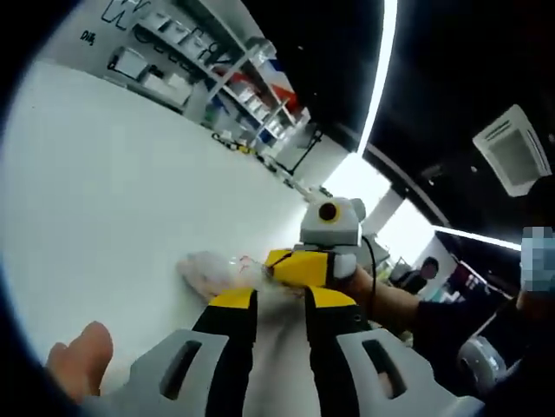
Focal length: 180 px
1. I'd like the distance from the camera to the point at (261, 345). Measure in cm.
13.9 centimeters
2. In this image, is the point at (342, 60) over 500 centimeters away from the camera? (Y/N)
N
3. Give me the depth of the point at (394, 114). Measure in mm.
2657 millimeters
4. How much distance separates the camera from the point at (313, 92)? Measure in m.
3.796 meters
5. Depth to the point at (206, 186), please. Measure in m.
0.373 meters
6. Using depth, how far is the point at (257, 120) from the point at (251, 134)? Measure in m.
0.315 meters
